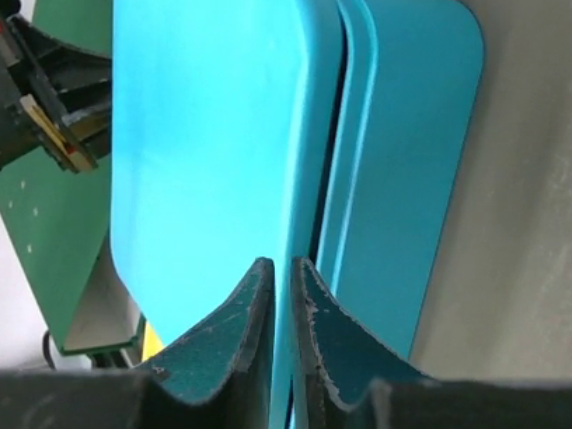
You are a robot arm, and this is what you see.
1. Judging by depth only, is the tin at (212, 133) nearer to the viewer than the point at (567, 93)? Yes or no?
No.
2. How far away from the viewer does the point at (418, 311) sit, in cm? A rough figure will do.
22
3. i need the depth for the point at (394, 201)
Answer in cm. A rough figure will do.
18
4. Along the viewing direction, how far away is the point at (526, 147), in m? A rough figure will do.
0.18
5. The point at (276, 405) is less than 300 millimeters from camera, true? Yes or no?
Yes.
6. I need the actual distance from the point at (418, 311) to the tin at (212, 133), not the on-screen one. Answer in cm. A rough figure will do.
11
